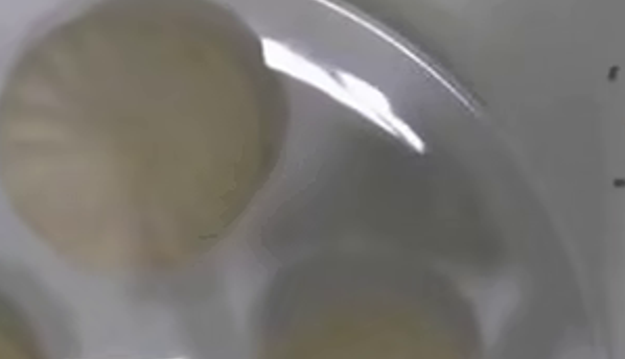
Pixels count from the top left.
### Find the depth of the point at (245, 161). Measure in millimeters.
227 millimeters.

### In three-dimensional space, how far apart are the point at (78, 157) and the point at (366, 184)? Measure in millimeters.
93 millimeters.

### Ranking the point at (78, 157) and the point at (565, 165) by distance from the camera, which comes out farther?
The point at (565, 165).

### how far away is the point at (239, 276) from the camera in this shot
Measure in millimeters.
236 millimeters.

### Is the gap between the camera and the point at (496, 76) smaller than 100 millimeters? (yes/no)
No.

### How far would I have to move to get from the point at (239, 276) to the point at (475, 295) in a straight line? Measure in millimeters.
82 millimeters.

